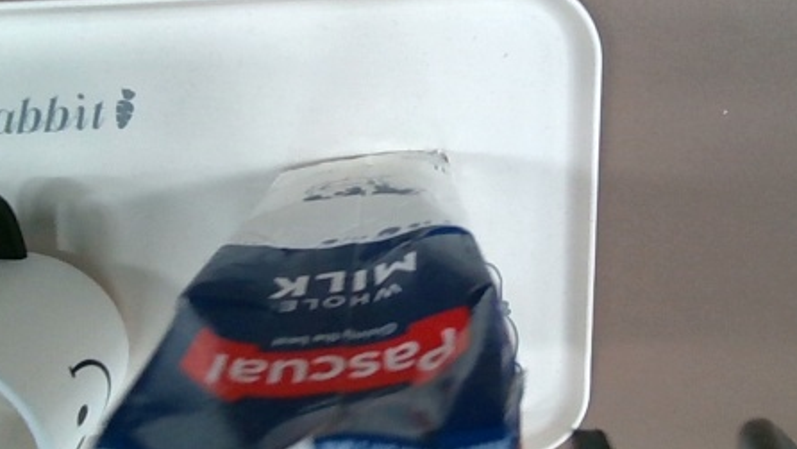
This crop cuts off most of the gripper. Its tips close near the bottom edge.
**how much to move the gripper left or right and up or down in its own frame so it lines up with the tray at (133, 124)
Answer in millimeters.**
Left by 105 millimeters, up by 74 millimeters.

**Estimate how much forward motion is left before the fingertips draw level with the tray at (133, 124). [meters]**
0.127 meters.

